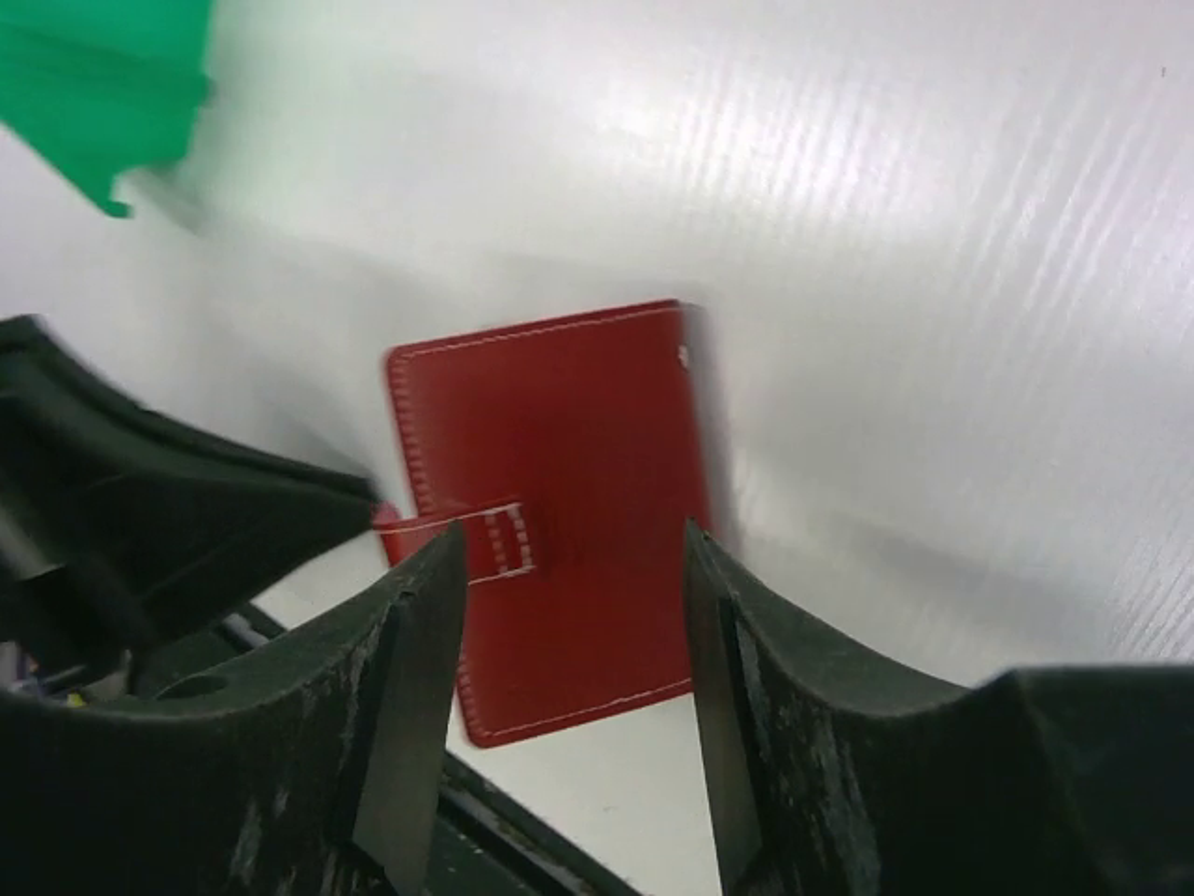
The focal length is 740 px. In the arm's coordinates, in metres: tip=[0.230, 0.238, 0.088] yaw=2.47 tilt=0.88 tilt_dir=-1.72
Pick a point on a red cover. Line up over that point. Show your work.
Red cover: pixel (549, 430)
Where the gripper would land: (687, 498)
Gap right in the picture ~ -0.031 m
Gap up in the picture ~ 0.019 m
Picture right, in the arm's axes = (cos(yaw), sin(yaw)) = (cos(2.47), sin(2.47)) = (-0.783, 0.622)
Picture up, in the arm's axes = (-sin(yaw), cos(yaw)) = (-0.622, -0.783)
Move = gap right * picture right + gap up * picture up = -0.031 * (-0.783, 0.622) + 0.019 * (-0.622, -0.783) = (0.012, -0.034) m
Goal = tip + move = (0.230, 0.238) + (0.012, -0.034) = (0.242, 0.204) m
Length of the move = sqrt(0.012**2 + (-0.034)**2) = 0.036 m
Already lined up (within 0.02 m)? 0.036 >= 0.02, so no
